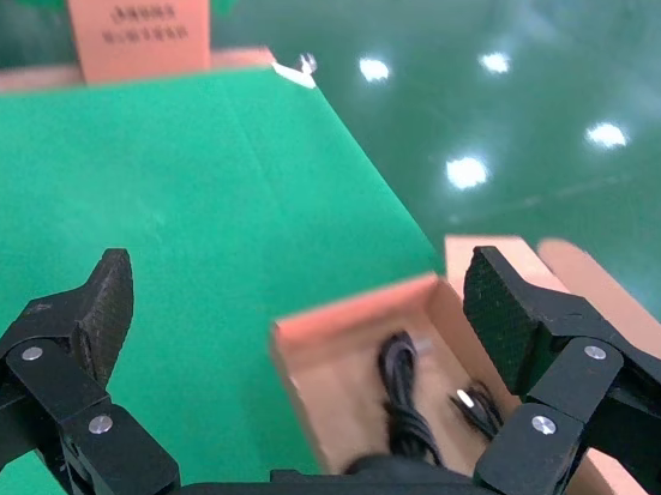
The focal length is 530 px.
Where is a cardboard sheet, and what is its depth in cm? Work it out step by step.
Location: (131, 11)
Edges: (70, 14), (209, 11)
Size in the image = sqrt((209 - 70)**2 + (14 - 11)**2) = 139 px
Physical size ~ 34.5 cm
Depth = focal length * physical size / size in the image = 530 * 34.5 / 139 = 131.5 cm
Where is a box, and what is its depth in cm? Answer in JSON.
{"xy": [320, 358], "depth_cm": 49.3}
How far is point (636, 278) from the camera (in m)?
1.175
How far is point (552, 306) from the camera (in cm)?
11.6
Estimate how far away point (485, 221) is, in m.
1.301
